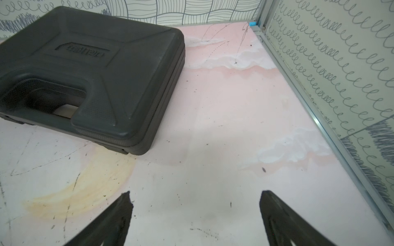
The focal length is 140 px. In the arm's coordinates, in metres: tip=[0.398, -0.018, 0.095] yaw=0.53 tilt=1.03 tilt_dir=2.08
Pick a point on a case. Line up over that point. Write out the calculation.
Case: at (91, 74)
Spot straight below the gripper: (192, 205)
Error right in the picture: about -0.124 m
Error up in the picture: about 0.120 m
Picture right, in the arm's axes = (cos(yaw), sin(yaw)) = (cos(0.53), sin(0.53)) = (0.863, 0.506)
Picture up, in the arm's axes = (-sin(yaw), cos(yaw)) = (-0.506, 0.863)
Move = error right * picture right + error up * picture up = -0.124 * (0.863, 0.506) + 0.120 * (-0.506, 0.863) = (-0.168, 0.041) m
New position = tip + move = (0.398, -0.018) + (-0.168, 0.041) = (0.230, 0.023) m
Length of the move = sqrt((-0.168)^2 + 0.041^2) = 0.173 m
Lined up to begin with (within 0.02 m)? 0.173 >= 0.02, so no
